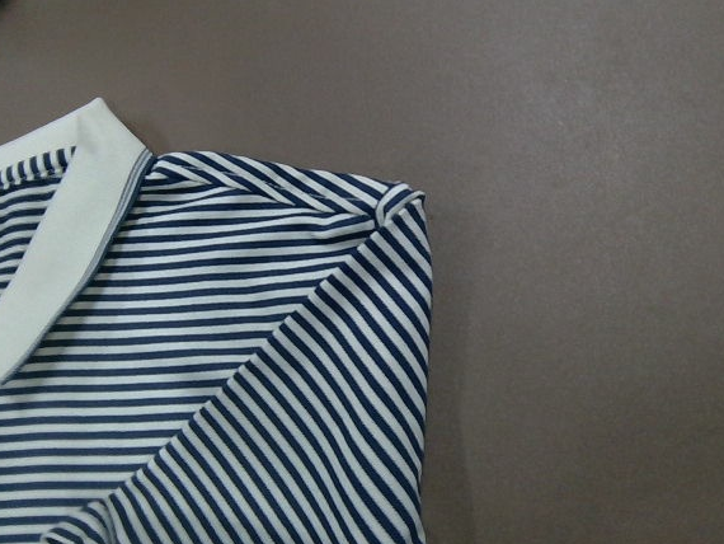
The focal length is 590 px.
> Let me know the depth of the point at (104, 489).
It's 22.7 cm away.
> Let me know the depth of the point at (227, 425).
It's 21.7 cm away.
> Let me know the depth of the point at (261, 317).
It's 23.1 cm away.
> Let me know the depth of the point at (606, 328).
It's 19.7 cm away.
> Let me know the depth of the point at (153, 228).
It's 25.1 cm away.
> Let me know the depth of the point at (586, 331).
It's 19.9 cm away.
